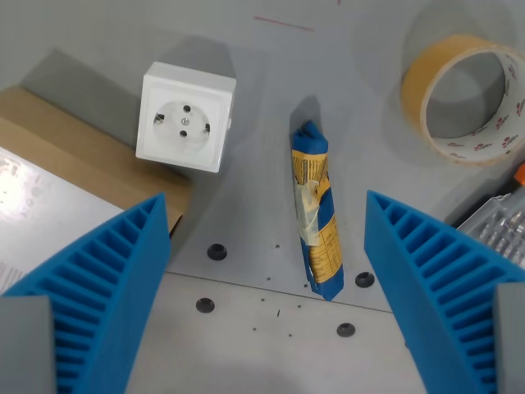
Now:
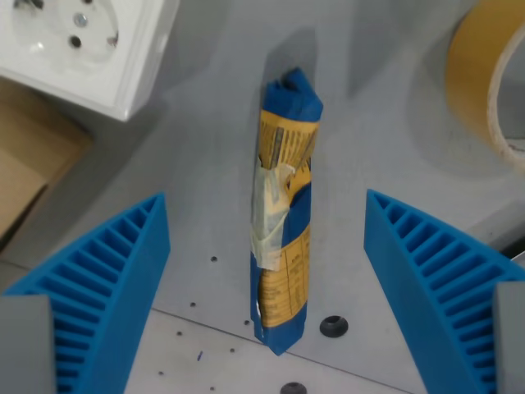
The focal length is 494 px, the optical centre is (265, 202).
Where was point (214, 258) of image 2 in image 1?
[277, 246]
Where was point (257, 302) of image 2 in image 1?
[309, 267]
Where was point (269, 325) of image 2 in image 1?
[320, 281]
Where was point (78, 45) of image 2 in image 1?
[185, 135]
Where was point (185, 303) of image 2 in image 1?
[263, 278]
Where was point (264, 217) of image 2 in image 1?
[305, 214]
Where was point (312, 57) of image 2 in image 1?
[318, 111]
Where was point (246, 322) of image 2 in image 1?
[305, 286]
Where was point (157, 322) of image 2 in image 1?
[247, 294]
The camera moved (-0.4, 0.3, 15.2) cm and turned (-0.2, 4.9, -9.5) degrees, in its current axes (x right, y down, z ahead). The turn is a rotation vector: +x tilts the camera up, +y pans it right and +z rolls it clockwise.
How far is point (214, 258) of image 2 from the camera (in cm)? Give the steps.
Same point in image 1: (277, 246)
Lens distortion: small
With the camera's turn undone = (277, 246) rotated by (0.2, -4.9, 9.5) degrees = (228, 242)
Disparity in y = 242 - 258 = -16 px
Pixels from centre = 242 - 202 = 40 px
Depth = (focal length × move down - pixels from centre × move ahead) / disparity = (494 × 0.3 - 40 × 15.2) / (-16) = (148.2 - 608) / (-16) = -459.8 / (-16) = 28.7 cm
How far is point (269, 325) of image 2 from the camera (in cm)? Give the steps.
Same point in image 1: (320, 281)
Lens distortion: small
With the camera's turn undone = (320, 281) rotated by (0.2, -4.9, 9.5) degrees = (264, 283)
Disparity in y = 283 - 325 = -42 px
Pixels from centre = 283 - 202 = 81 px
Depth = (focal length × move down - pixels from centre × move ahead) / disparity = (494 × 0.3 - 81 × 15.2) / (-42) = (148.2 - 1231.2) / (-42) = -1083 / (-42) = 25.8 cm
